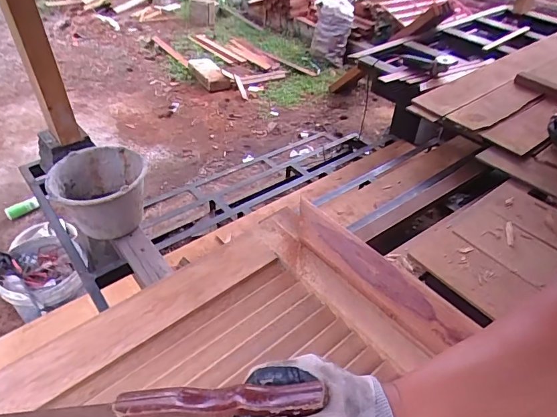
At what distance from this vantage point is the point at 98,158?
122.7 cm

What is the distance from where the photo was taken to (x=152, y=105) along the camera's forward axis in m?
2.520

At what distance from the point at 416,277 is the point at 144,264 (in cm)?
80.5

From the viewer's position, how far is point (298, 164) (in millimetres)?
2617

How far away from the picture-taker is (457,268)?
122.2 centimetres

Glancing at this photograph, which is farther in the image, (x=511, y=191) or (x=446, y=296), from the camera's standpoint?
(x=511, y=191)

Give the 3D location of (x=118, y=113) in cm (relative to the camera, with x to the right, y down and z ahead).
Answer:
(-94.1, -56.0, 243.7)

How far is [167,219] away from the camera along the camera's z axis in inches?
80.80

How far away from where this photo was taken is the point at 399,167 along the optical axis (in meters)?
2.039

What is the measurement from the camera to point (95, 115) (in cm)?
237.6

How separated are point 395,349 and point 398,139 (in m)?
2.041

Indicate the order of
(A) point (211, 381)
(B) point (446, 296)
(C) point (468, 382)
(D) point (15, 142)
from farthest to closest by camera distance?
(D) point (15, 142) → (B) point (446, 296) → (A) point (211, 381) → (C) point (468, 382)

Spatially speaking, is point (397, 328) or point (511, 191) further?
point (511, 191)

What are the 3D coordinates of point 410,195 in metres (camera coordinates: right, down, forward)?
(0.542, -0.052, 1.680)

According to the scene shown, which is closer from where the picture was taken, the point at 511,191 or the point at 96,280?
the point at 96,280

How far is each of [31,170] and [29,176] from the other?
24 millimetres

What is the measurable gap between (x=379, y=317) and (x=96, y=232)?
981mm

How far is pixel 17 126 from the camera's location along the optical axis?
7.543ft

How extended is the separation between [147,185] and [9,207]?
649 mm

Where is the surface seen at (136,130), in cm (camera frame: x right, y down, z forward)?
(-84.0, -46.1, 245.2)

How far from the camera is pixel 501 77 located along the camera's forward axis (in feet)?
6.874

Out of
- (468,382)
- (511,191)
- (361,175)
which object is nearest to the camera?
(468,382)

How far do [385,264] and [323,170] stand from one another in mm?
1746
